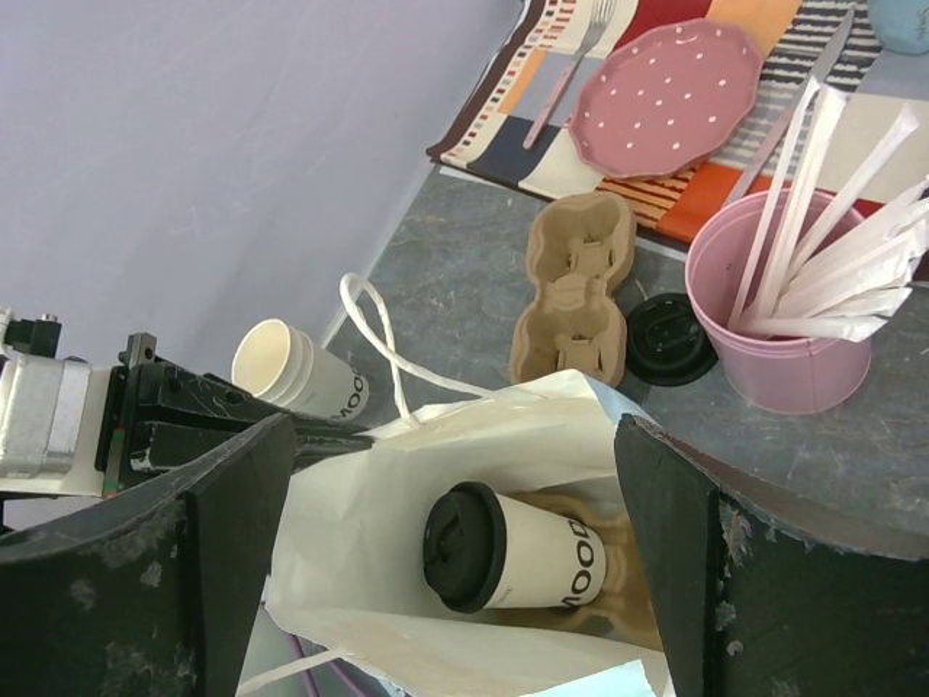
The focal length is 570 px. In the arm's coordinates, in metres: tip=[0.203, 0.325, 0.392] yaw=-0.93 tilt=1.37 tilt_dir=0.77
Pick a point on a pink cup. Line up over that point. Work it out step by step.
Pink cup: at (788, 376)
Spot straight below the gripper: (717, 561)
Error right in the picture ≈ 0.081 m
Error up in the picture ≈ 0.100 m
Picture right, in the arm's axes = (cos(yaw), sin(yaw)) = (cos(-0.93), sin(-0.93)) = (0.598, -0.802)
Picture up, in the arm's axes = (-sin(yaw), cos(yaw)) = (0.802, 0.598)
Move = error right × picture right + error up × picture up = 0.081 × (0.598, -0.802) + 0.100 × (0.802, 0.598) = (0.129, -0.005) m
Goal = tip + move = (0.203, 0.325) + (0.129, -0.005) = (0.332, 0.320) m
Length of the move = √(0.129² + (-0.005)²) = 0.129 m
Lined up to begin with (within 0.02 m)? 0.129 ≥ 0.02, so no
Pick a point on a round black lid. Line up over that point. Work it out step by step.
Round black lid: at (669, 352)
Spot straight below the gripper: (717, 561)
Error right in the picture ≈ -0.002 m
Error up in the picture ≈ 0.173 m
Picture right, in the arm's axes = (cos(yaw), sin(yaw)) = (cos(-0.93), sin(-0.93)) = (0.598, -0.802)
Picture up, in the arm's axes = (-sin(yaw), cos(yaw)) = (0.802, 0.598)
Move = error right × picture right + error up × picture up = -0.002 × (0.598, -0.802) + 0.173 × (0.802, 0.598) = (0.138, 0.105) m
Goal = tip + move = (0.203, 0.325) + (0.138, 0.105) = (0.341, 0.430) m
Length of the move = √(0.138² + 0.105²) = 0.173 m
Lined up to begin with (within 0.02 m)? 0.173 ≥ 0.02, so no
